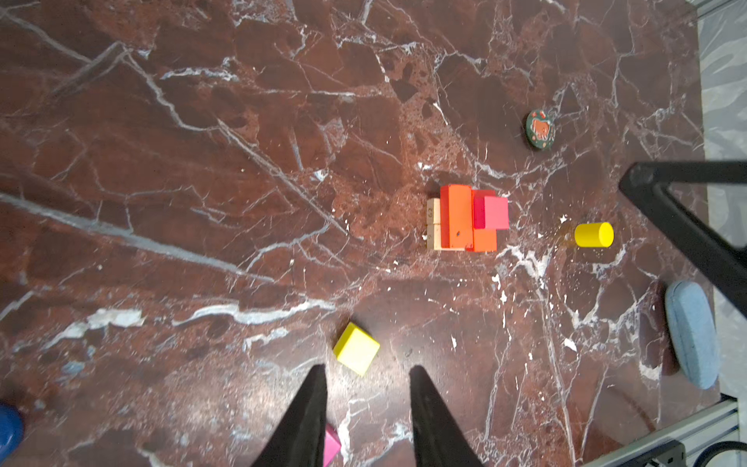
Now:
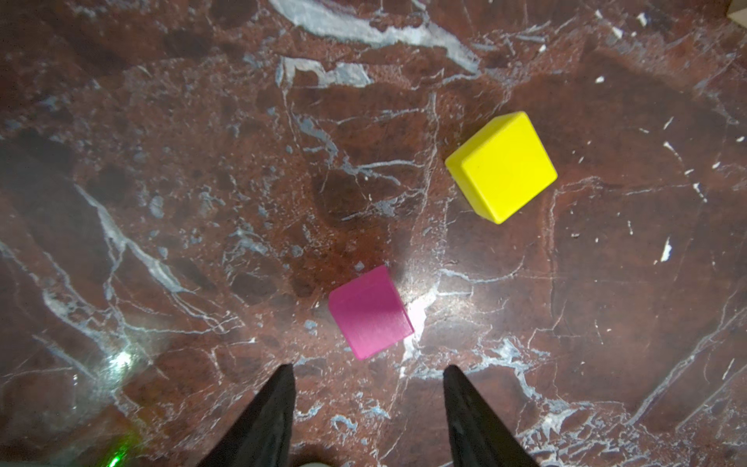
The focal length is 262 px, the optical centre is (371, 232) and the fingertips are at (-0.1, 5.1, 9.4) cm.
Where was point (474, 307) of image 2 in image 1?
[373, 413]
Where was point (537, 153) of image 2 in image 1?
[367, 341]
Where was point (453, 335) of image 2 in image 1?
[367, 435]
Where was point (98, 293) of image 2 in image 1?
out of view
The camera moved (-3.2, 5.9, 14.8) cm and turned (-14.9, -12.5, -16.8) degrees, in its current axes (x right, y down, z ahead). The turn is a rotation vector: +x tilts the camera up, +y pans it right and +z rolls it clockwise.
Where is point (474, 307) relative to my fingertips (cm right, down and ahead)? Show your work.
Match in image 1: (373, 413)
Lens distortion: small
Without the rotation = (373, 413) rotated by (14.9, 12.5, 16.8) degrees = (389, 329)
Parallax in x = 389 - 474 = -85 px
Pixels from centre = 389 - 371 = 18 px
Depth = (focal length * move right - pixels from centre * move ahead) / parallax = (262 * (-3.2) - 18 * 14.8) / (-85) = (-838.4 - 266.4) / (-85) = -1104.8 / (-85) = 13.0 cm
Right of the camera ≈ 5.0 cm
Down from the camera ≈ 3.4 cm
Offset = (right, down, depth) - fingertips = (5.0, 3.4, 13.0) - (-0.1, 5.1, 9.4) = (5.1, -1.7, 3.6) cm
If I closed now, would that point be between the fingertips? no
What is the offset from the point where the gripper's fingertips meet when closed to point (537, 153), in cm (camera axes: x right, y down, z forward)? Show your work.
Match in image 1: (367, 341)
Lens distortion: small
Without the rotation = (367, 341) rotated by (14.9, 12.5, 16.8) degrees = (402, 271)
Parallax in x = 402 - 537 = -135 px
Pixels from centre = 402 - 371 = 31 px
Depth = (focal length * move right - pixels from centre * move ahead) / parallax = (262 * (-3.2) - 31 * 14.8) / (-135) = (-838.4 - 458.8) / (-135) = -1297.2 / (-135) = 9.6 cm
Right of the camera ≈ 6.1 cm
Down from the camera ≈ -2.7 cm
Offset = (right, down, depth) - fingertips = (6.1, -2.7, 9.6) - (-0.1, 5.1, 9.4) = (6.2, -7.8, 0.2) cm
If I closed now, would that point be between the fingertips? no
